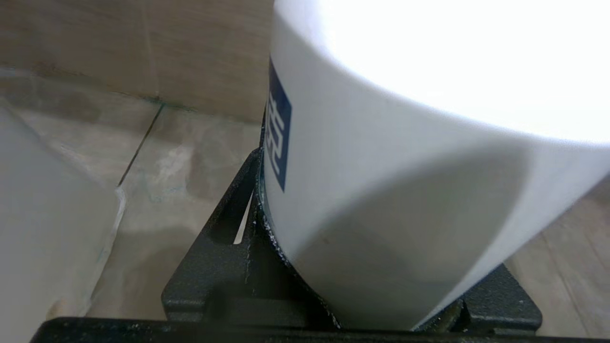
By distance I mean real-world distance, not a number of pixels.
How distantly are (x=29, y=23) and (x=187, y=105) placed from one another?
20.5 cm

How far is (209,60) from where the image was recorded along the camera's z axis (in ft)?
1.35

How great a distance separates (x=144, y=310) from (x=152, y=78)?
12.23 inches

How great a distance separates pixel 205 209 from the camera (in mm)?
369

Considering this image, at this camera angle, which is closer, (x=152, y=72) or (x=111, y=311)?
(x=111, y=311)

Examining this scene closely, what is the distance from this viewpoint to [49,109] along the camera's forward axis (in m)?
0.40

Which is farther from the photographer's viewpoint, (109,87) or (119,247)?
(109,87)

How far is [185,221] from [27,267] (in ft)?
0.51

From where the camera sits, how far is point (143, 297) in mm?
288

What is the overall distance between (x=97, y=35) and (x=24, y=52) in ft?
0.38

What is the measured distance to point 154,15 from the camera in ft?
1.21

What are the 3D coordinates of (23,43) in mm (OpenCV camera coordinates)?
(-370, -169, 402)

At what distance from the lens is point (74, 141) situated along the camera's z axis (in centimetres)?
38.1

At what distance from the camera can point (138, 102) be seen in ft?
1.48

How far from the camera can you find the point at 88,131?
396 mm

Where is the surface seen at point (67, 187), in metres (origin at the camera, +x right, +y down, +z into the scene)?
(-0.188, 0.013, 0.242)

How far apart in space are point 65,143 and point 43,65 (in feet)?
0.47

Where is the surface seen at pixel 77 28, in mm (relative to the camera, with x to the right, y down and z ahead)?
(-288, -180, 386)

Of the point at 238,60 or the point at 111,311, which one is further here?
the point at 238,60

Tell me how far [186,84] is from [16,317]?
1.070 feet

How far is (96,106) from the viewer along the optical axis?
425mm
